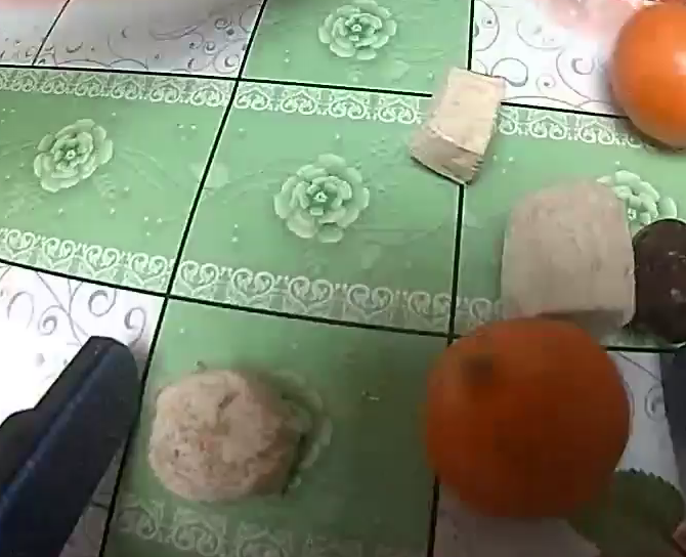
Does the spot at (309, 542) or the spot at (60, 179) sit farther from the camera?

the spot at (60, 179)

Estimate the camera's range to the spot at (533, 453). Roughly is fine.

9 centimetres

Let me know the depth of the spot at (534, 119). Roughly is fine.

14 centimetres

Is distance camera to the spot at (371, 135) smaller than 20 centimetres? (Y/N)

Y

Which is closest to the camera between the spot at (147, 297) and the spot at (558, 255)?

the spot at (558, 255)

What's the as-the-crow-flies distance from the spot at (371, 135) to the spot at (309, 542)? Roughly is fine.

9 centimetres

